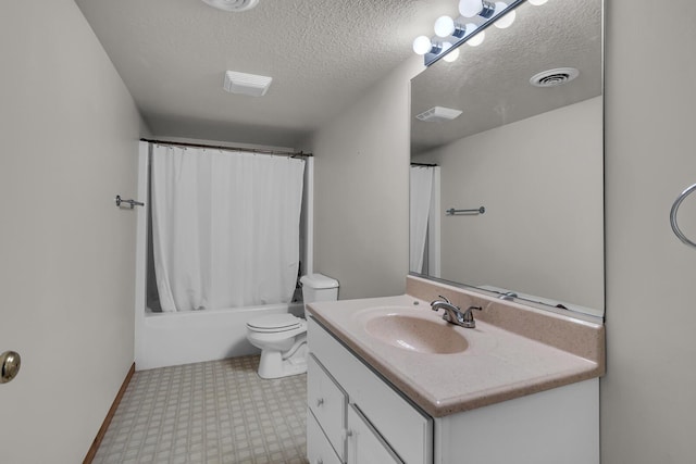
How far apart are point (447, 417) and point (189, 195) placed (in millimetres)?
2977

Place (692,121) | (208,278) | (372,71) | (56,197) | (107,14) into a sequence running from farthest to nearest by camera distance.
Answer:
1. (208,278)
2. (372,71)
3. (107,14)
4. (56,197)
5. (692,121)

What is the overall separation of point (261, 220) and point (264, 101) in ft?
3.83

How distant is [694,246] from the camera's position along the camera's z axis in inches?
25.7

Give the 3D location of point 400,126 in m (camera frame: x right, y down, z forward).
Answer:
(0.30, -0.61, 1.93)

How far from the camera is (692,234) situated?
0.78 metres

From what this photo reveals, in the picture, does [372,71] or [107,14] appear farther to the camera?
[372,71]

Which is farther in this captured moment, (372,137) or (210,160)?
(210,160)

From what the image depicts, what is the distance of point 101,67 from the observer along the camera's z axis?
1.79m

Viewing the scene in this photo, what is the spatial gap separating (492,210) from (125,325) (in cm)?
256

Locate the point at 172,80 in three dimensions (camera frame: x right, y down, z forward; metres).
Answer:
(-1.18, -1.01, 2.25)

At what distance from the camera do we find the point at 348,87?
2.31 meters

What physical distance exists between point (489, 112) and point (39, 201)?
67.7 inches

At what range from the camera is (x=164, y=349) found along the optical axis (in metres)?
2.83

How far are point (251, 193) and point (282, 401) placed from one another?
1905 millimetres

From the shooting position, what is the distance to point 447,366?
900 millimetres

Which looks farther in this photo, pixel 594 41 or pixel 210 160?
pixel 210 160

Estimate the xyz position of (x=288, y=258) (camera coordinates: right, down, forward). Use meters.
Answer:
(-0.61, 0.27, 3.45)

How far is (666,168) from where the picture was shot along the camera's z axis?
2.69ft

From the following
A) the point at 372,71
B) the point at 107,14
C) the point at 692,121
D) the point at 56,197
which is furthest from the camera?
the point at 372,71

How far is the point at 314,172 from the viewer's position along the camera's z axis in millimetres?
3475

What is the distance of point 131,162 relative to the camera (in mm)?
2533

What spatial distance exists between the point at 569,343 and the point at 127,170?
2.78m
